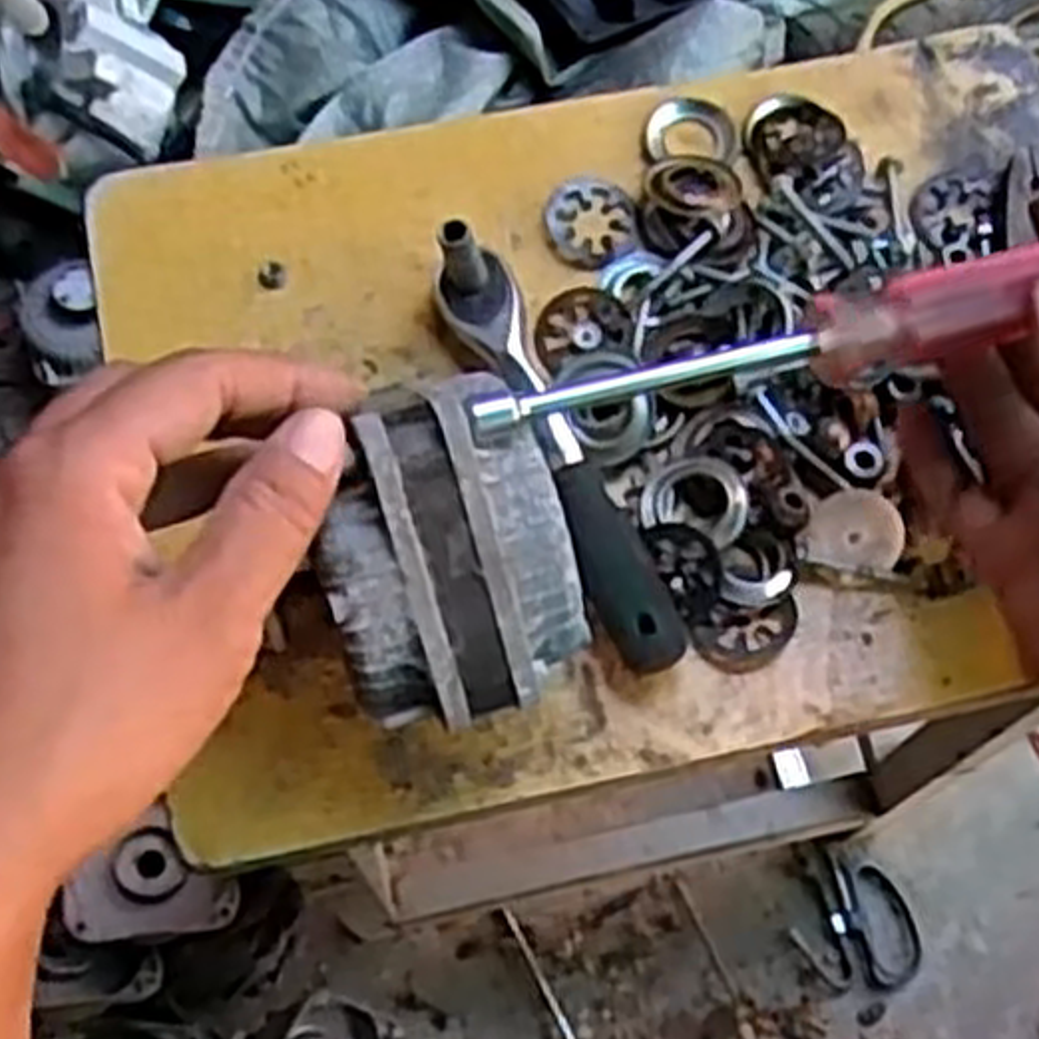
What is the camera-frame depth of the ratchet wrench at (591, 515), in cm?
43.6
